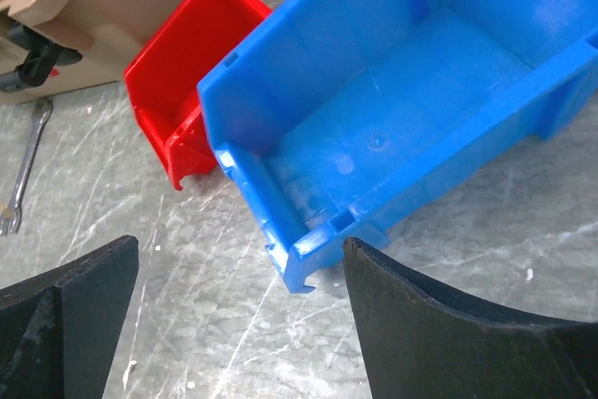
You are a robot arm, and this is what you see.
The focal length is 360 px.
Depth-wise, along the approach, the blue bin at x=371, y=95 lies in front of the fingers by 186 millimetres.
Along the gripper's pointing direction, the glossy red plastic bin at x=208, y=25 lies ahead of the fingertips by 291 millimetres.
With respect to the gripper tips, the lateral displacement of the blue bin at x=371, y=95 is 108 millimetres right.
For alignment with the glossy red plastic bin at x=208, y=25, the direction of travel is left.
